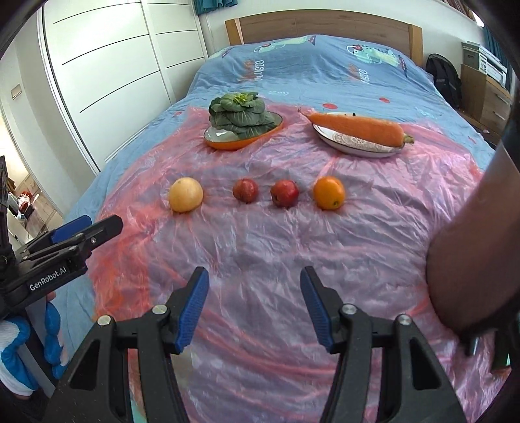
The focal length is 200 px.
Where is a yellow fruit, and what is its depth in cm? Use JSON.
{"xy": [187, 194], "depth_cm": 26.5}
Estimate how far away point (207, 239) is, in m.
0.232
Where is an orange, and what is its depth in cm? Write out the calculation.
Pixel: (329, 190)
Edge pixels: (326, 176), (331, 210)
Span in pixels = sqrt((331 - 326)^2 + (210 - 176)^2) = 34 px
True span: about 4.1 cm
Distance = focal length * true span / span in pixels = 200 * 4.1 / 34 = 24.1 cm
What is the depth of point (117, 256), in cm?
22.5
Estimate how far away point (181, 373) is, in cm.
13.6
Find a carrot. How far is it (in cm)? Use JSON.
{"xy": [385, 132], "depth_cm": 27.3}
